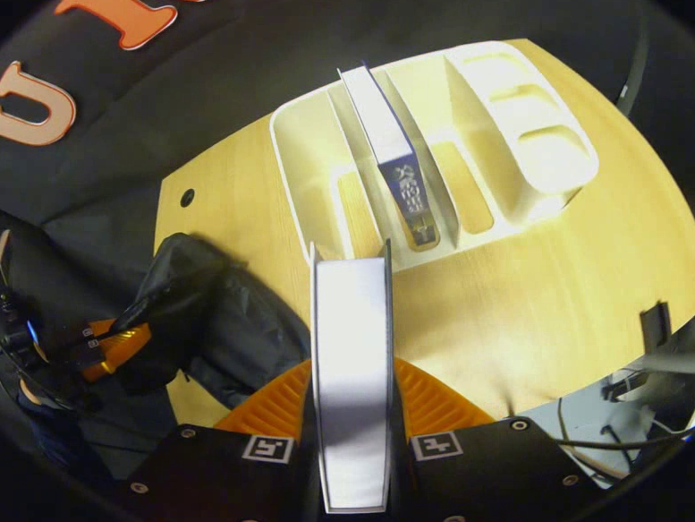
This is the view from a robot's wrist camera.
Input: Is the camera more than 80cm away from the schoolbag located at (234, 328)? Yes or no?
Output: no
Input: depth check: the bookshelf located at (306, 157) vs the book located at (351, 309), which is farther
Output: The bookshelf is deeper.
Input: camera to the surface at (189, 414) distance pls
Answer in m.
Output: Depth: 0.532m.
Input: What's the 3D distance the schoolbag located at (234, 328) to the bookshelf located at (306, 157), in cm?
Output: Close to 33.9cm.
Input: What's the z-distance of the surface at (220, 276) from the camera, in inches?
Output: That's 18.2in.
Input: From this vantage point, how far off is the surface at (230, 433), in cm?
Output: I'd say 6.7cm.
